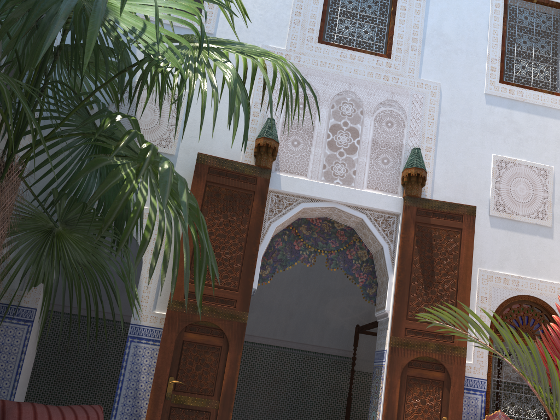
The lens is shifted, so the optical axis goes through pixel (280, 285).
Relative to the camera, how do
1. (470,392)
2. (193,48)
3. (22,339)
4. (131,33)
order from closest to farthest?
1. (131,33)
2. (193,48)
3. (22,339)
4. (470,392)

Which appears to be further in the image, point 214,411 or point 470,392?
point 470,392

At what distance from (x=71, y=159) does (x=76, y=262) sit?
0.72 meters

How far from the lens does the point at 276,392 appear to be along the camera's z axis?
619 centimetres

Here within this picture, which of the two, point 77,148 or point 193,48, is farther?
point 77,148

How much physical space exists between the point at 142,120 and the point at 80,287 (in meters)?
1.38

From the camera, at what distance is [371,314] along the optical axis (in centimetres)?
655

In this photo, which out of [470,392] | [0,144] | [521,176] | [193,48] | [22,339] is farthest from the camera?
[521,176]

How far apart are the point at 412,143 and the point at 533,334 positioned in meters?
1.83

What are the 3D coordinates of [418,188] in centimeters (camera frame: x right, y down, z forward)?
(110, -77, 381)

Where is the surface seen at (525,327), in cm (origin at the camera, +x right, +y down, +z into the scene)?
(196, 33, 383)

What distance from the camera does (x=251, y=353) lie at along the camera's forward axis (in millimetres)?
6243

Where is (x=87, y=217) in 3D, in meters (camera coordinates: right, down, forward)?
(-1.22, -0.43, 3.02)

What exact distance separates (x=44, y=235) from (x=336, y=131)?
234 cm

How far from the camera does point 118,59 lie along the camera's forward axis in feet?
9.22

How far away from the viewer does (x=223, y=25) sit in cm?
397

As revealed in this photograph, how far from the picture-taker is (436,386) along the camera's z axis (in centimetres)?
353

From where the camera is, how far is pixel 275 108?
3880 millimetres

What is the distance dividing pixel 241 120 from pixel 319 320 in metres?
3.27

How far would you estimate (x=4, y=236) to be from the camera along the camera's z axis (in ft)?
7.61

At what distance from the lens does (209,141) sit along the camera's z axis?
148 inches

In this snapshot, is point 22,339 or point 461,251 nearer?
point 22,339

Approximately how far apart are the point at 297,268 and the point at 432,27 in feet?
10.7
